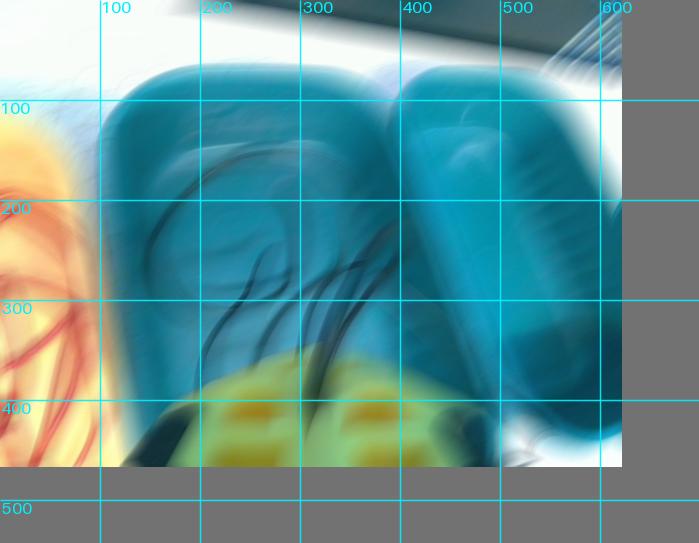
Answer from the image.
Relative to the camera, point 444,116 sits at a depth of 0.31 m.
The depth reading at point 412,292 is 0.23 m.
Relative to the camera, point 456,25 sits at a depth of 0.38 m.
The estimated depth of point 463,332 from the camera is 0.20 m.
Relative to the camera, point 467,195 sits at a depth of 0.32 m.
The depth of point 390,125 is 0.23 m.
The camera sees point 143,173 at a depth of 0.22 m.
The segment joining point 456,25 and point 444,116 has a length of 0.14 m.
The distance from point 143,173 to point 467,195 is 0.25 m.
